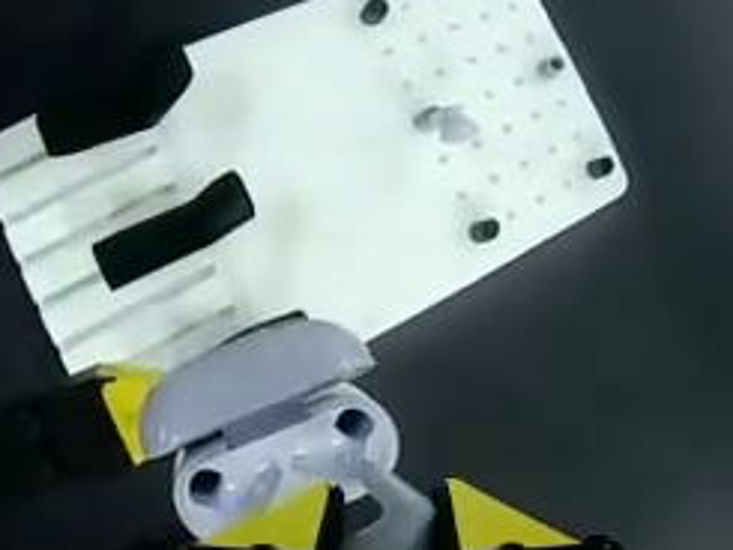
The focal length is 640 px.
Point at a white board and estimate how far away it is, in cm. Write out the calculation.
Pixel: (303, 103)
Edge pixels: (236, 29), (375, 337)
Size in the image = sqrt((375 - 236)^2 + (337 - 29)^2) = 338 px
True size ≈ 15.7 cm
Distance = focal length * true size / size in the image = 640 * 15.7 / 338 = 29.7 cm
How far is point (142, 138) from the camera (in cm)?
25.6
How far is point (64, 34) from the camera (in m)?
0.25
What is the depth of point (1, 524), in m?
0.22
